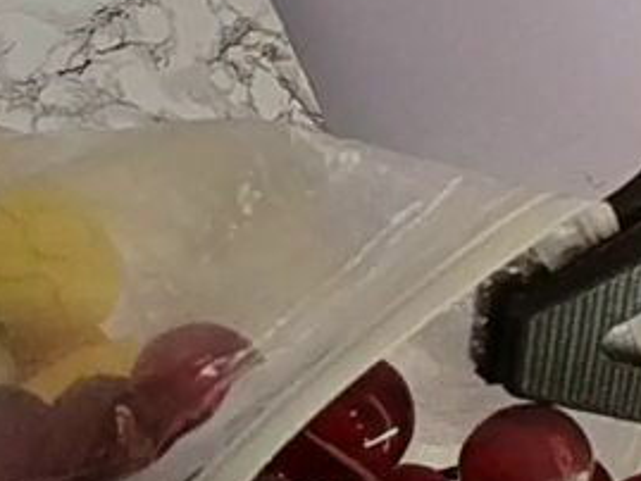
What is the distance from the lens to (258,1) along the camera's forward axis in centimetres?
63.9

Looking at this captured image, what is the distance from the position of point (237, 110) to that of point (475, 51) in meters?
0.21

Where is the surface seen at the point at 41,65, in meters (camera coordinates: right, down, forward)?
(-0.144, -0.088, 0.391)

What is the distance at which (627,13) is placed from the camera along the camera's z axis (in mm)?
578

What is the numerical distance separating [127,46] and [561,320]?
0.40 m

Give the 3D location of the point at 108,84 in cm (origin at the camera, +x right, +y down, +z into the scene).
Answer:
(-12.0, -8.6, 43.6)

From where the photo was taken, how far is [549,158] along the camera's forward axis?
631mm

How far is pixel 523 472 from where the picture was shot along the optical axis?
107mm

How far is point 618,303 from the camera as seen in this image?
111 mm

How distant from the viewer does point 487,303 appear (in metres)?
0.12

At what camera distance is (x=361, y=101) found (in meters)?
0.68

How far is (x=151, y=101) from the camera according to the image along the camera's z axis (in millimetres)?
466

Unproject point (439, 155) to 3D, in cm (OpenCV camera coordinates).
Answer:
(10.0, -7.0, 66.5)

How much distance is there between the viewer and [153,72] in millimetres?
479

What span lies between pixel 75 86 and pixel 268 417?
0.36 metres
